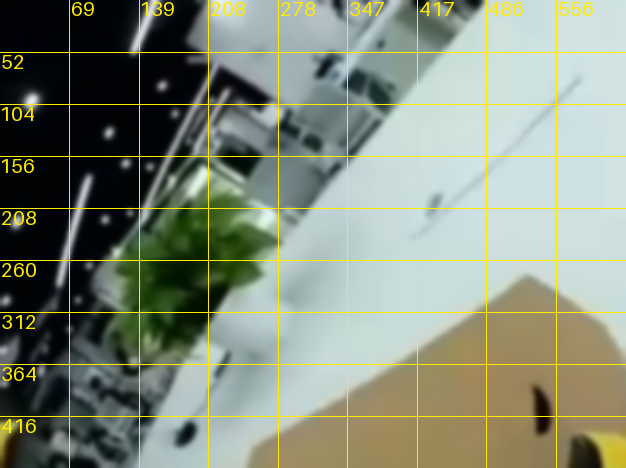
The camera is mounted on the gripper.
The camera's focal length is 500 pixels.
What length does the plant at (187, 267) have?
38.0 cm
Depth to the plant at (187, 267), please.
86.3 cm
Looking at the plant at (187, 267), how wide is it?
20.5 cm
